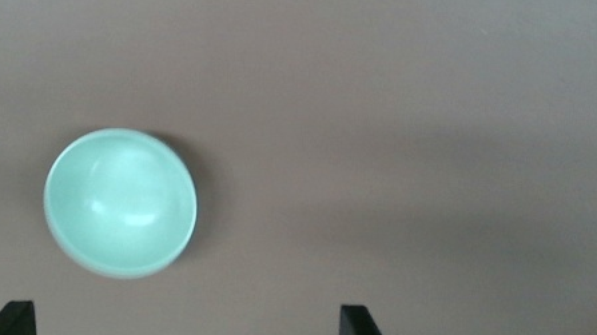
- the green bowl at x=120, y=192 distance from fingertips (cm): 35
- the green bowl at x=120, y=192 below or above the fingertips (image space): above
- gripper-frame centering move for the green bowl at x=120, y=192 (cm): left by 9 / down by 4
